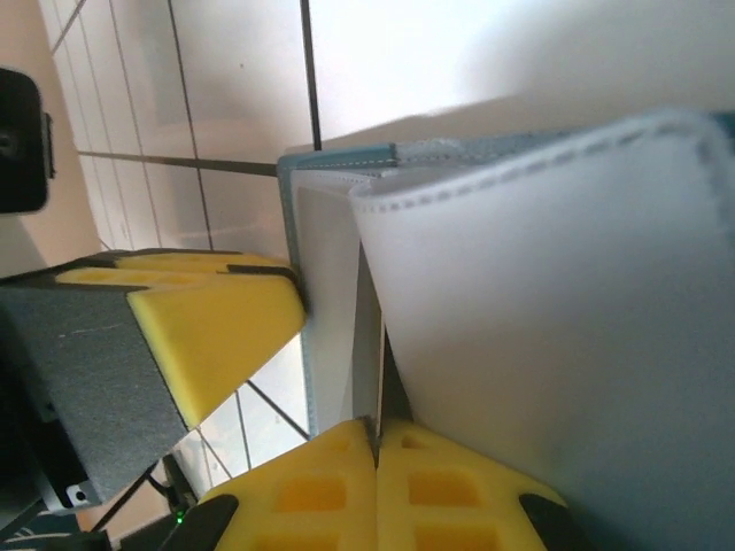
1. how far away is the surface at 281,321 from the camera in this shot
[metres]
Around 0.119 metres.
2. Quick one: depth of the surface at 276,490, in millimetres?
Around 66 millimetres.
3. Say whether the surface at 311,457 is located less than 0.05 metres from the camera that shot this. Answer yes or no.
No.
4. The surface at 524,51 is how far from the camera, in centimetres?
Around 6.8 centimetres.
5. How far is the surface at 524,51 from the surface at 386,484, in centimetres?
Around 6.8 centimetres.
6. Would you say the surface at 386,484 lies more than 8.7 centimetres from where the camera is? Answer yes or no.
No.
